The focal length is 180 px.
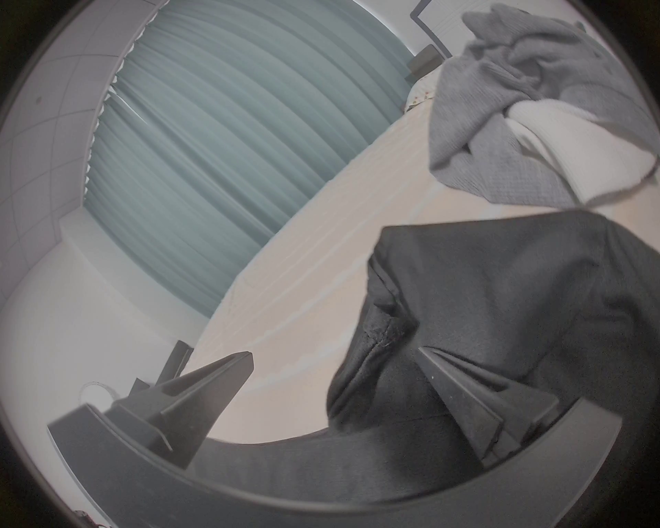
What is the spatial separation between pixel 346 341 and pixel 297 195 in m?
1.245

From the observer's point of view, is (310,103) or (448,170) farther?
(310,103)

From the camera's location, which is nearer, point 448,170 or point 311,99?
point 448,170

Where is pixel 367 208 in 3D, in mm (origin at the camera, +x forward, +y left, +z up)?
(276, -61, 89)

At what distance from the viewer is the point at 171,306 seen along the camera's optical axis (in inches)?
66.92

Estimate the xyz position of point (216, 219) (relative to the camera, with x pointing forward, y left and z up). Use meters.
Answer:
(1.300, 0.935, 0.371)

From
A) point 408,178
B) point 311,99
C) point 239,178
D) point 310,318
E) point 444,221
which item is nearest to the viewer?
point 444,221

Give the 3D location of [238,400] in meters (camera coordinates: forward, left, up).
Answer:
(0.184, 0.121, -0.181)

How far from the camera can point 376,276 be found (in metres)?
0.143

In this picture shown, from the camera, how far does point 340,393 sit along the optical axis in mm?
103

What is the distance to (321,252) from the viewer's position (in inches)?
11.73

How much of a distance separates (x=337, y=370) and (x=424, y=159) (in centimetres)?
30.7

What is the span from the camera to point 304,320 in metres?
0.201

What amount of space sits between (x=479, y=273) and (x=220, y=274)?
192.8 cm

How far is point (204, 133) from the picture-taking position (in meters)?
0.942

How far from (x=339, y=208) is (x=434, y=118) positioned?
0.930 ft

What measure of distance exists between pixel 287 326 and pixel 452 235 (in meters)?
0.206

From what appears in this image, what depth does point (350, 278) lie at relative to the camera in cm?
18.9

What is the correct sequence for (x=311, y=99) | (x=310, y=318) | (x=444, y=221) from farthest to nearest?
1. (x=311, y=99)
2. (x=310, y=318)
3. (x=444, y=221)

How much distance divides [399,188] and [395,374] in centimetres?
23.8

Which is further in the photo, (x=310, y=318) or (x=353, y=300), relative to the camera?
(x=310, y=318)

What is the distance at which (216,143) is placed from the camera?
994 mm

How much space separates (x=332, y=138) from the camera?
103.4 centimetres
